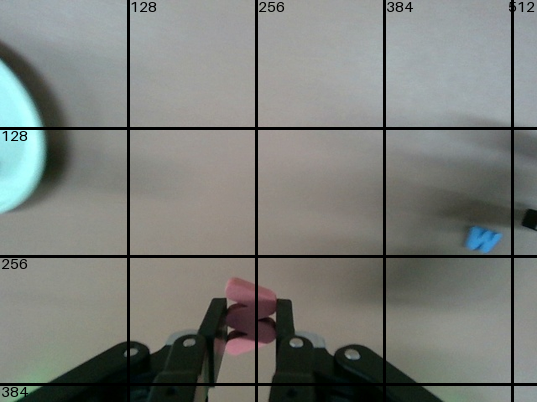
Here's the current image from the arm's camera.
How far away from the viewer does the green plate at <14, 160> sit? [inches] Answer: 14.0 in
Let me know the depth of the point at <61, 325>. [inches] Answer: 17.8 in
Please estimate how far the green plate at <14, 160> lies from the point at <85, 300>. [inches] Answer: 7.9 in
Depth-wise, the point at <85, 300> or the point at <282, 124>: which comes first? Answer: the point at <282, 124>
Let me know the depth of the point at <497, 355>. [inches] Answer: 20.5 in
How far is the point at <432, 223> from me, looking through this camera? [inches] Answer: 16.5 in
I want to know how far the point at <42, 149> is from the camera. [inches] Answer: 13.1 in
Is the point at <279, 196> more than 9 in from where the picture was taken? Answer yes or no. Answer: yes
